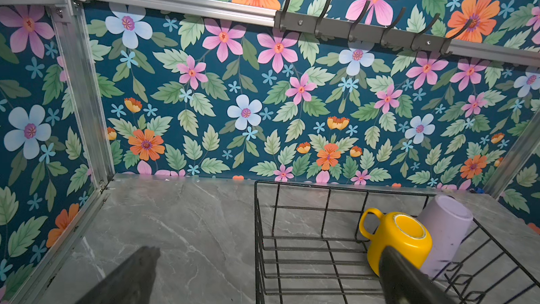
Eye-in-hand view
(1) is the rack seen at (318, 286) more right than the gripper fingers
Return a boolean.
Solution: True
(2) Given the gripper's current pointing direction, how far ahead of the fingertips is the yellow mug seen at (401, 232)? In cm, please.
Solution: 20.4 cm
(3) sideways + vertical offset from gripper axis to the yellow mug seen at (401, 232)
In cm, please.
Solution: Right: 22.9 cm; down: 22.8 cm
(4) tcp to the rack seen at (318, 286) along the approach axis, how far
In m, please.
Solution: 0.188 m
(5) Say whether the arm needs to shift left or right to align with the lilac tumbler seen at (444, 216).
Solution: Right
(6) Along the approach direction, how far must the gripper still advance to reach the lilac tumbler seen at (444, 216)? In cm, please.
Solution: 22.5 cm
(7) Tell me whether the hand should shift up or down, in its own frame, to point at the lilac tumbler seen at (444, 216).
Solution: Down
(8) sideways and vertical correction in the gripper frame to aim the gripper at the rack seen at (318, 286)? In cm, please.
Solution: Right: 9.5 cm; down: 33.6 cm
